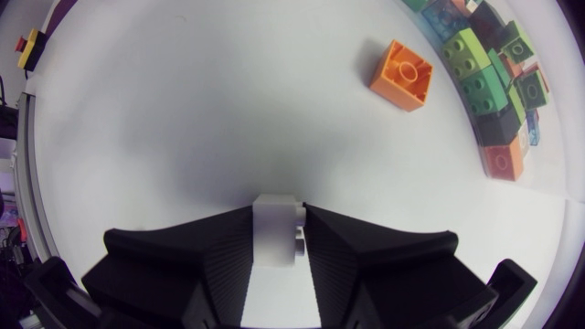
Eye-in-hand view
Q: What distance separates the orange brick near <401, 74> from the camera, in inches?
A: Close to 3.9 in.
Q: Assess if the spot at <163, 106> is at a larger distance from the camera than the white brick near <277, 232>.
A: Yes.
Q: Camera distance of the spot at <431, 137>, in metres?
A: The spot at <431, 137> sits about 0.117 m away.
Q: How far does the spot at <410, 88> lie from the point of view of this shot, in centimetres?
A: About 10.7 cm from the camera.
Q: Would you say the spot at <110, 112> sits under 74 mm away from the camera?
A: No.
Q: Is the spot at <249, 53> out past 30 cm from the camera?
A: No.
